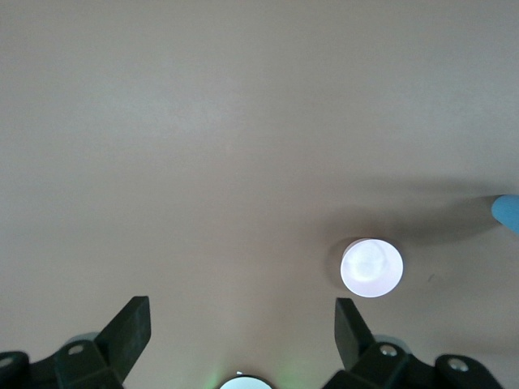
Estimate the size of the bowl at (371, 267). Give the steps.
True size ≈ 12.0 cm
Opposite edges: (340, 268), (403, 268)
Size in pixels = 403 - 340 = 63 px
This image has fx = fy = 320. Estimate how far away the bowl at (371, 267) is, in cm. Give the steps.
Depth = focal length * true size / size in pixels = 320 * 12.0 / 63 = 61.0 cm
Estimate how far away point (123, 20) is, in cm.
58.3
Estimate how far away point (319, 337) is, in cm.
67.5
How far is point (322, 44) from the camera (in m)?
0.573
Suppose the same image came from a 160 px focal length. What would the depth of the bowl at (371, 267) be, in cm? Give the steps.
Depth = focal length * true size / size in pixels = 160 * 12.0 / 63 = 30.5 cm
